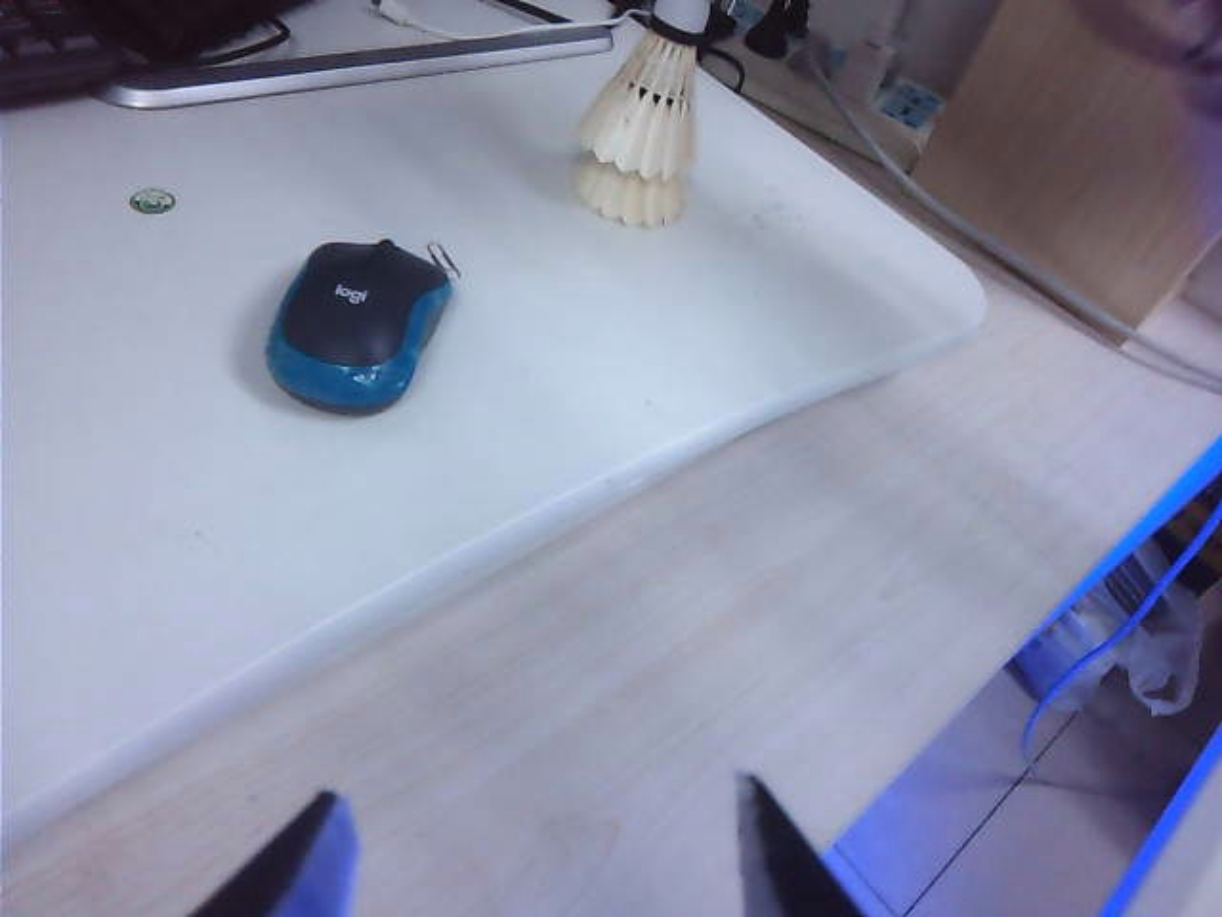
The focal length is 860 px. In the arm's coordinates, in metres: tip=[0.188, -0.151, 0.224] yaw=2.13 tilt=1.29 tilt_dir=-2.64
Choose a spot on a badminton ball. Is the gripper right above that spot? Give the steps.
Badminton ball: at (638, 128)
Spot straight below the gripper: below the image
Gap right in the image ≈ 0.031 m
Gap up in the image ≈ 0.385 m
Image right, in the arm's axes = (cos(yaw), sin(yaw)) = (cos(2.13), sin(2.13)) = (-0.531, 0.848)
Image up, in the arm's axes = (-sin(yaw), cos(yaw)) = (-0.848, -0.531)
Move = gap right × image right + gap up × image up = 0.031 × (-0.531, 0.848) + 0.385 × (-0.848, -0.531) = (-0.343, -0.178) m
New position = tip + move = (0.188, -0.151) + (-0.343, -0.178) = (-0.155, -0.329) m
Distance to move = √((-0.343)² + (-0.178)²) = 0.386 m
Lined up (within 0.02 m)? 0.386 ≥ 0.02, so no
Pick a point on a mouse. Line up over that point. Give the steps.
Mouse: at (358, 314)
Spot straight below the gripper: below the image
Gap right in the image ≈ -0.071 m
Gap up in the image ≈ 0.226 m
Image right, in the arm's axes = (cos(yaw), sin(yaw)) = (cos(2.13), sin(2.13)) = (-0.531, 0.848)
Image up, in the arm's axes = (-sin(yaw), cos(yaw)) = (-0.848, -0.531)
Move = gap right × image right + gap up × image up = -0.071 × (-0.531, 0.848) + 0.226 × (-0.848, -0.531) = (-0.154, -0.180) m
New position = tip + move = (0.188, -0.151) + (-0.154, -0.180) = (0.034, -0.331) m
Distance to move = √((-0.154)² + (-0.180)²) = 0.237 m
Lined up already (within 0.02 m)? 0.237 ≥ 0.02, so no
